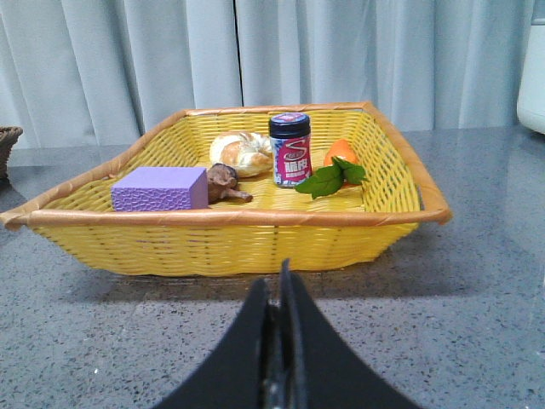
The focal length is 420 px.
[request] Which vertical rule-of-thirds line is the purple block at pixel (159, 187) nearer to: left or right?
[reply] left
[request] If the arm on the image's right takes whichever of the two is further right, which does it take, the dark-lidded jar or the purple block at pixel (159, 187)?
[reply] the dark-lidded jar
